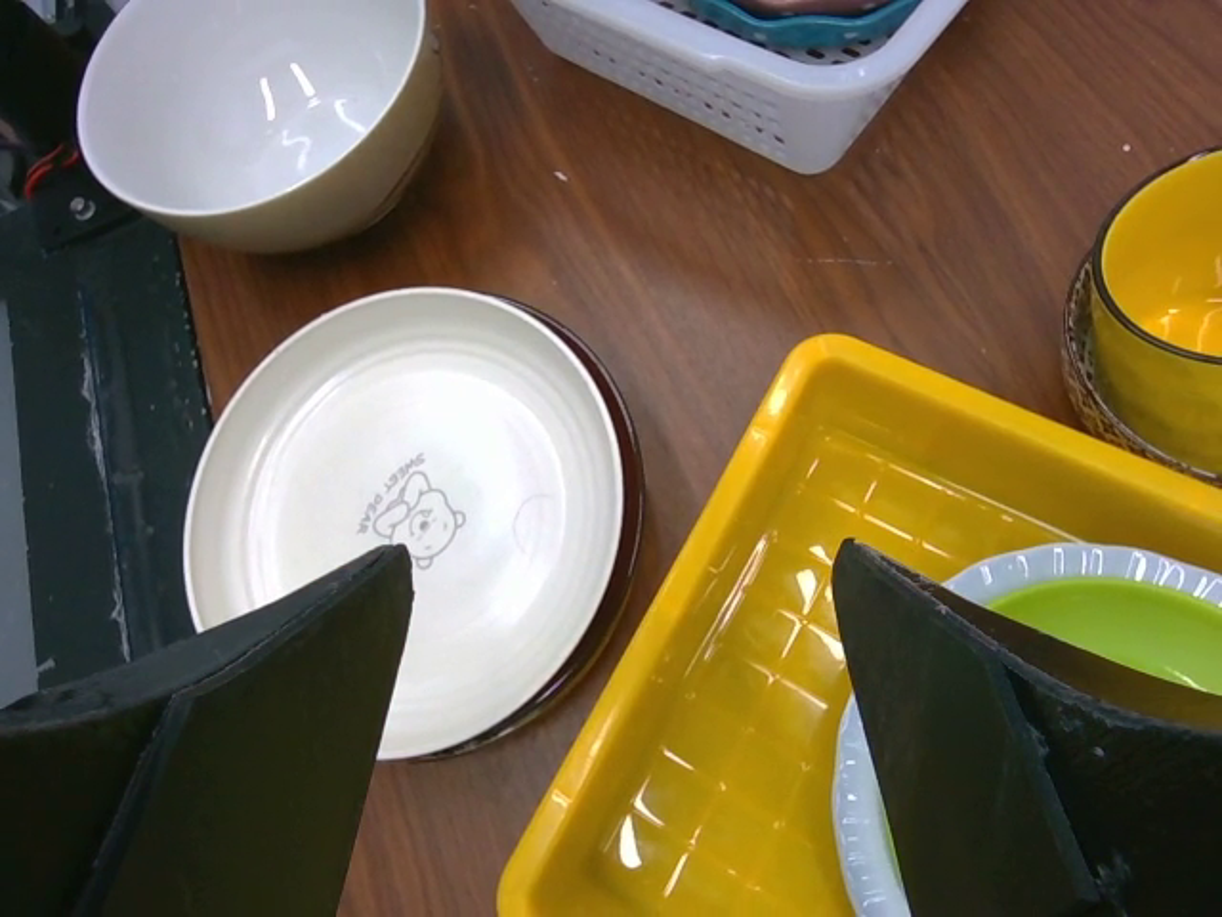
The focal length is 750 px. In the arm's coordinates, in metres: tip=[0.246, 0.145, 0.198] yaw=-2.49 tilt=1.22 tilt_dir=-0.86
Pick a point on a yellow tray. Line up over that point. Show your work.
Yellow tray: pixel (764, 633)
Going straight down, the gripper lands at: (687, 642)
Gap right in the picture ≈ 0.029 m
Gap up in the picture ≈ 0.008 m
Picture right, in the arm's axes = (cos(yaw), sin(yaw)) = (cos(-2.49), sin(-2.49)) = (-0.795, -0.606)
Picture up, in the arm's axes = (-sin(yaw), cos(yaw)) = (0.606, -0.795)
Move = gap right · picture right + gap up · picture up = 0.029 · (-0.795, -0.606) + 0.008 · (0.606, -0.795) = (-0.018, -0.024) m
Target = tip + move = (0.246, 0.145) + (-0.018, -0.024) = (0.228, 0.121) m
Length of the move = √((-0.018)² + (-0.024)²) = 0.030 m
Lined up before moving (within 0.02 m)? 0.030 ≥ 0.02, so no
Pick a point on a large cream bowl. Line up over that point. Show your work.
Large cream bowl: pixel (258, 106)
Going straight down, the gripper lands at: (687, 642)
Gap right in the picture ≈ -0.233 m
Gap up in the picture ≈ 0.297 m
Picture right, in the arm's axes = (cos(yaw), sin(yaw)) = (cos(-2.49), sin(-2.49)) = (-0.795, -0.606)
Picture up, in the arm's axes = (-sin(yaw), cos(yaw)) = (0.606, -0.795)
Move = gap right · picture right + gap up · picture up = -0.233 · (-0.795, -0.606) + 0.297 · (0.606, -0.795) = (0.365, -0.095) m
Target = tip + move = (0.246, 0.145) + (0.365, -0.095) = (0.611, 0.050) m
Length of the move = √(0.365² + (-0.095)²) = 0.377 m
Lined up before moving (within 0.02 m)? 0.377 ≥ 0.02, so no
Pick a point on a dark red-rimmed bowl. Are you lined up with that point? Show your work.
Dark red-rimmed bowl: pixel (632, 501)
Going straight down, the gripper lands at: (687, 642)
Gap right in the picture ≈ -0.019 m
Gap up in the picture ≈ 0.054 m
Picture right, in the arm's axes = (cos(yaw), sin(yaw)) = (cos(-2.49), sin(-2.49)) = (-0.795, -0.606)
Picture up, in the arm's axes = (-sin(yaw), cos(yaw)) = (0.606, -0.795)
Move = gap right · picture right + gap up · picture up = -0.019 · (-0.795, -0.606) + 0.054 · (0.606, -0.795) = (0.048, -0.031) m
Target = tip + move = (0.246, 0.145) + (0.048, -0.031) = (0.294, 0.114) m
Length of the move = √(0.048² + (-0.031)²) = 0.057 m
Lined up (within 0.02 m)? 0.057 ≥ 0.02, so no
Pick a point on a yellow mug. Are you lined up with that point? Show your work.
Yellow mug: pixel (1165, 287)
Going straight down, the gripper lands at: (687, 642)
Gap right in the picture ≈ 0.188 m
Gap up in the picture ≈ 0.128 m
Picture right, in the arm's axes = (cos(yaw), sin(yaw)) = (cos(-2.49), sin(-2.49)) = (-0.795, -0.606)
Picture up, in the arm's axes = (-sin(yaw), cos(yaw)) = (0.606, -0.795)
Move = gap right · picture right + gap up · picture up = 0.188 · (-0.795, -0.606) + 0.128 · (0.606, -0.795) = (-0.072, -0.216) m
Target = tip + move = (0.246, 0.145) + (-0.072, -0.216) = (0.174, -0.071) m
Length of the move = √((-0.072)² + (-0.216)²) = 0.228 m
Lined up (within 0.02 m)? 0.228 ≥ 0.02, so no
